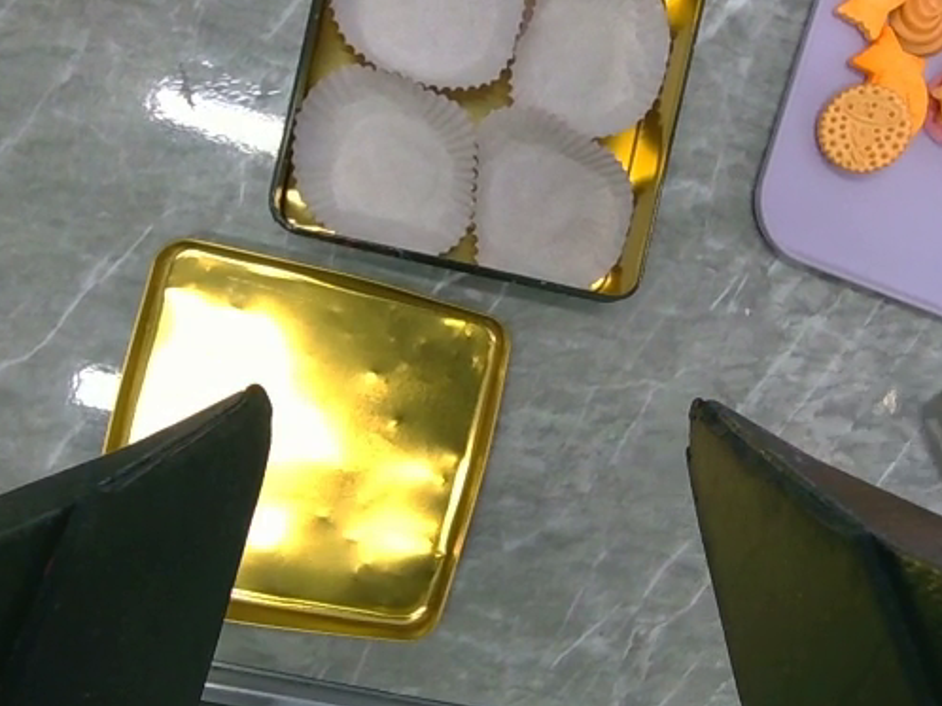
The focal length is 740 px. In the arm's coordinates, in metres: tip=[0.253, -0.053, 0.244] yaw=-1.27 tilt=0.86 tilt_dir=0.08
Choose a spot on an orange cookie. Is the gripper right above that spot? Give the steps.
Orange cookie: at (863, 127)
Going straight down, the gripper lands at: (382, 334)
Error right in the picture ≈ 0.256 m
Error up in the picture ≈ 0.114 m
Picture right, in the arm's axes = (cos(yaw), sin(yaw)) = (cos(-1.27), sin(-1.27)) = (0.296, -0.955)
Picture up, in the arm's axes = (-sin(yaw), cos(yaw)) = (0.955, 0.296)
Move = error right · picture right + error up · picture up = 0.256 · (0.296, -0.955) + 0.114 · (0.955, 0.296) = (0.185, -0.211) m
New position = tip + move = (0.253, -0.053) + (0.185, -0.211) = (0.438, -0.264) m
Length of the move = √(0.185² + (-0.211)²) = 0.281 m
Lined up (within 0.02 m)? 0.281 ≥ 0.02, so no
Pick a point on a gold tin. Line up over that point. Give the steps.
Gold tin: at (381, 375)
Going straight down, the gripper lands at: (382, 334)
Error right in the picture ≈ 0.000 m
Error up in the picture ≈ -0.022 m
Picture right, in the arm's axes = (cos(yaw), sin(yaw)) = (cos(-1.27), sin(-1.27)) = (0.296, -0.955)
Picture up, in the arm's axes = (-sin(yaw), cos(yaw)) = (0.955, 0.296)
Move = error right · picture right + error up · picture up = 0.000 · (0.296, -0.955) + (-0.022) · (0.955, 0.296) = (-0.021, -0.007) m
New position = tip + move = (0.253, -0.053) + (-0.021, -0.007) = (0.232, -0.060) m
Length of the move = √((-0.021)² + (-0.007)²) = 0.022 m
Lined up already (within 0.02 m)? 0.022 ≥ 0.02, so no
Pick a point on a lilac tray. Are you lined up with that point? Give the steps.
Lilac tray: at (910, 231)
Going straight down, the gripper lands at: (382, 334)
Error right in the picture ≈ 0.307 m
Error up in the picture ≈ 0.061 m
Picture right, in the arm's axes = (cos(yaw), sin(yaw)) = (cos(-1.27), sin(-1.27)) = (0.296, -0.955)
Picture up, in the arm's axes = (-sin(yaw), cos(yaw)) = (0.955, 0.296)
Move = error right · picture right + error up · picture up = 0.307 · (0.296, -0.955) + 0.061 · (0.955, 0.296) = (0.149, -0.275) m
New position = tip + move = (0.253, -0.053) + (0.149, -0.275) = (0.402, -0.328) m
Length of the move = √(0.149² + (-0.275)²) = 0.313 m
Lined up (within 0.02 m)? 0.313 ≥ 0.02, so no
